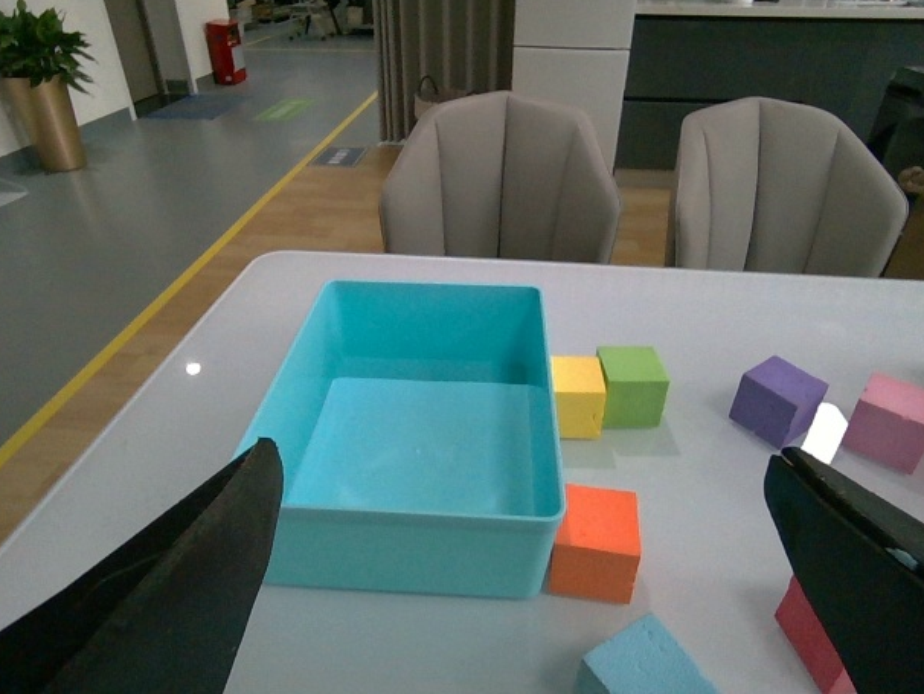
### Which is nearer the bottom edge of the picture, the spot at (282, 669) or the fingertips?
The spot at (282, 669).

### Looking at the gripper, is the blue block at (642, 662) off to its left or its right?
Right.

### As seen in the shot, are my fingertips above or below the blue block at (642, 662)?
Above.

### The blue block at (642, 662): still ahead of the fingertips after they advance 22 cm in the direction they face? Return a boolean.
False

